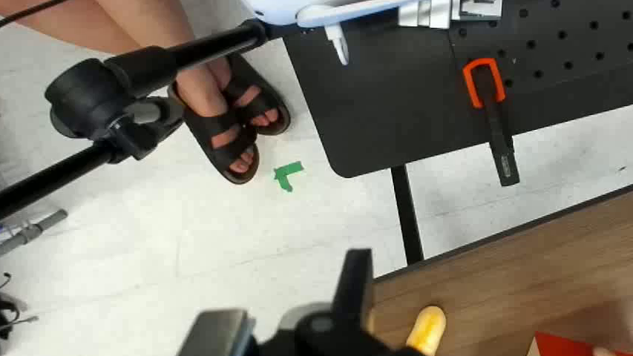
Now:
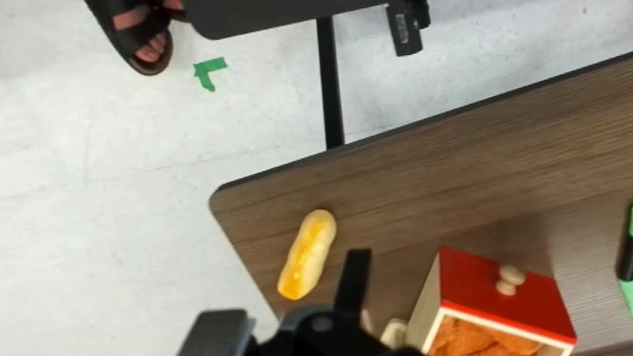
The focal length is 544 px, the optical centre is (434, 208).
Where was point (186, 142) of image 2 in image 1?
[266, 237]
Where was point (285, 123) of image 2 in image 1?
[355, 216]
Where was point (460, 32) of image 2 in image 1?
hidden
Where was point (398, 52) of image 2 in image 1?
[503, 183]
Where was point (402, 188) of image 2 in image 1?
[501, 284]
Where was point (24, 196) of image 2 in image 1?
[121, 295]
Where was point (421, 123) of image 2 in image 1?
[515, 231]
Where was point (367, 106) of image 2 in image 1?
[430, 195]
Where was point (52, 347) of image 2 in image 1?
out of view
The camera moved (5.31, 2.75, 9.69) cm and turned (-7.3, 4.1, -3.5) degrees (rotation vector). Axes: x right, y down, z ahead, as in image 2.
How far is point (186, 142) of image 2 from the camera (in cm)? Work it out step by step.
Match in image 1: (266, 237)
Lens distortion: small
Corrected for the turn = (266, 237) rotated by (7.3, -4.1, 3.5) degrees = (222, 156)
Parallax in x = 222 - 186 = 36 px
Pixels from centre = 222 - 434 = -212 px
Depth = (focal length * move right - pixels from centre * move ahead) / parallax = (544 * 5.31 - (-212) * 9.69) / 36 = (2888.64 - (-2054.28)) / 36 = 4942.92 / 36 = 137.3 cm
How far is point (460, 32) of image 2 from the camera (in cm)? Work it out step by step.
Match in image 1: hidden, so can't triangulate
Depth by eye: about 118.2 cm
